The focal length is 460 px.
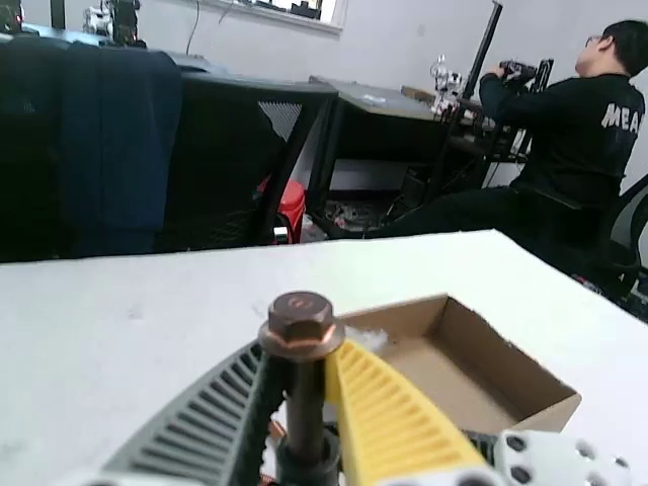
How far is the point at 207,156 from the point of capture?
2.117 ft

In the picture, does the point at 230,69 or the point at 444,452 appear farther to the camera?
the point at 230,69

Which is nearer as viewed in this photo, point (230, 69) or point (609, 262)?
point (609, 262)

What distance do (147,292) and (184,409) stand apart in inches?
15.00

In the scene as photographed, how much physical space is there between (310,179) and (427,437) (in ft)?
8.493

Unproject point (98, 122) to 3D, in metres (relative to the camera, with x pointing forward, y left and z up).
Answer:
(0.474, 0.234, 0.125)

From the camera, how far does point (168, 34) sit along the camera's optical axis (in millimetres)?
2029

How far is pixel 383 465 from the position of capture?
0.078 meters

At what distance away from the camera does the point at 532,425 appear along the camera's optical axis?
320 mm

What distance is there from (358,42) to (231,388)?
2520 mm

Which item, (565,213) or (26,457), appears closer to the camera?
(26,457)

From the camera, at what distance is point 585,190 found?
59.14 inches

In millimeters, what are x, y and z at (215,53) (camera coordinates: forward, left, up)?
(2134, 514, 885)

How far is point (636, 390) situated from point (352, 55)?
2.247 metres

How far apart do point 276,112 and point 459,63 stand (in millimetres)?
2302

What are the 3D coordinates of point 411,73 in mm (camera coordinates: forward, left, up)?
(2565, -481, 951)

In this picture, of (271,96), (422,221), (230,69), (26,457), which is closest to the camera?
(26,457)

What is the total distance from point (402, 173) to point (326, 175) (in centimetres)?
51.6

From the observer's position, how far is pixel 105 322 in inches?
15.49

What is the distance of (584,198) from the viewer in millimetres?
1505

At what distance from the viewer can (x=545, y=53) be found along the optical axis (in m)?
2.507

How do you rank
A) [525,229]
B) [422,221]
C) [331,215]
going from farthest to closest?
[331,215] > [422,221] > [525,229]

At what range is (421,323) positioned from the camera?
450mm
